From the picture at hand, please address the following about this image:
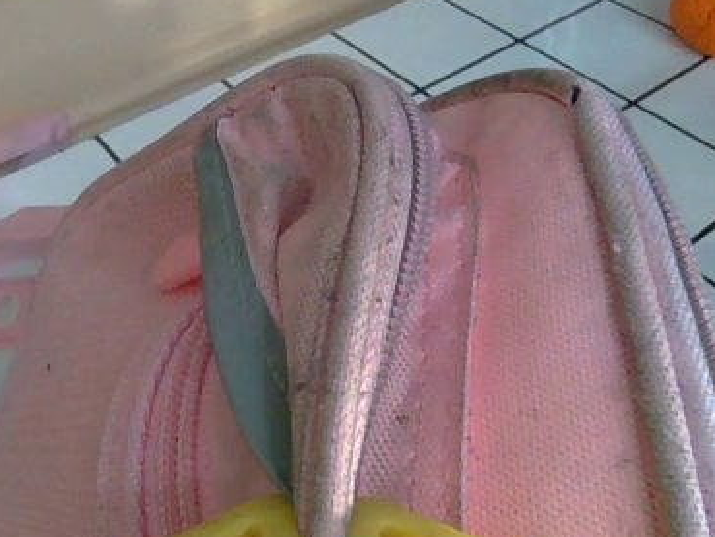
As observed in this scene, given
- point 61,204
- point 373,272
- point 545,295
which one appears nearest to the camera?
point 373,272

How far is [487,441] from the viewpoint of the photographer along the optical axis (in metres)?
0.106

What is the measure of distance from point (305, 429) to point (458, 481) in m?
0.026

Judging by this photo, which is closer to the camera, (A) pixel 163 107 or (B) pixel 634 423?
(B) pixel 634 423

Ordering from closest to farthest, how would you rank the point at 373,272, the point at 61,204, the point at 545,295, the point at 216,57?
the point at 373,272, the point at 545,295, the point at 61,204, the point at 216,57

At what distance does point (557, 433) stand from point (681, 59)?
0.533 metres

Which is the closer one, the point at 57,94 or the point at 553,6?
the point at 57,94

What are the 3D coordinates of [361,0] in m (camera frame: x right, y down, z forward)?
(0.003, -0.220, 0.630)

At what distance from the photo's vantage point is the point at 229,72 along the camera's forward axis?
0.556 metres

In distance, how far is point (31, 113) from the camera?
486 millimetres

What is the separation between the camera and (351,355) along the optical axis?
9.1 cm

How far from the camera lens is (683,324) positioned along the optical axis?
11.0cm

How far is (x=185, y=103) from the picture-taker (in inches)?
20.37

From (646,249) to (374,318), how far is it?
4.7 centimetres

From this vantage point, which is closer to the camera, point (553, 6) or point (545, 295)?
point (545, 295)

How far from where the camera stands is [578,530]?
97mm

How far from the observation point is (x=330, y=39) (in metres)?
0.576

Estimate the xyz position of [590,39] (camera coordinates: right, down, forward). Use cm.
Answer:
(17.2, -17.0, 58.1)

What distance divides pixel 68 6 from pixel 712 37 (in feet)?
1.435

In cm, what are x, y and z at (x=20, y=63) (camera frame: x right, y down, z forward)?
(-21.2, -12.9, 46.4)

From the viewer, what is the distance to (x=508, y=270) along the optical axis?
0.412 ft
